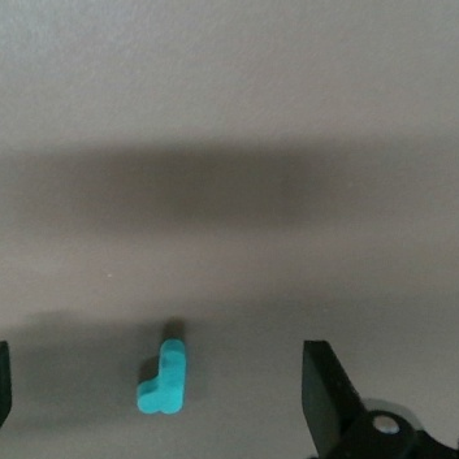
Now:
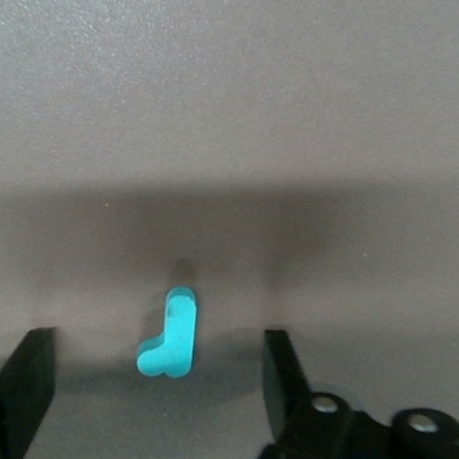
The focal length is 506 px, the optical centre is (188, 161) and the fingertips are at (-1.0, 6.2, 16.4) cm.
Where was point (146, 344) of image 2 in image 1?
[143, 386]
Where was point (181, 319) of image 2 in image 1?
[173, 369]
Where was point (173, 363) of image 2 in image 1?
[167, 402]
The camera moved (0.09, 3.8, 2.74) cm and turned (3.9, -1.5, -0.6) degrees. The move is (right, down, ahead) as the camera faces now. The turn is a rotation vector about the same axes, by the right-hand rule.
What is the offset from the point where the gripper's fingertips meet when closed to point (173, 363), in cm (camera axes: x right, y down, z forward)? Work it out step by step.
In image 1: (167, 402)
Lens distortion: small
With the camera's turn undone = (167, 402) rotated by (-3.9, 1.5, 0.6) degrees = (177, 445)
Shift in y = 445 − 363 = 82 px
Pixels from centre = 445 − 161 = 284 px
Depth = (focal length × move down − pixels from centre × move ahead) / shift = (506 × 3.8 − 284 × 2.74) / 82 = (1922.8 − 778.16) / 82 = 1144.64 / 82 = 14.0 cm
Right of the camera = (x − centre x) × depth / focal length = (173 − 188) × 14.0 / 506 = -0.4 cm
Down from the camera = (y − centre y) × depth / focal length = (363 − 161) × 14.0 / 506 = 5.6 cm
Offset = (right, down, depth) − fingertips = (-0.4, 5.6, 14.0) − (-1.0, 6.2, 16.4) = (0.6, -0.6, -2.4) cm
Between the fingers? yes
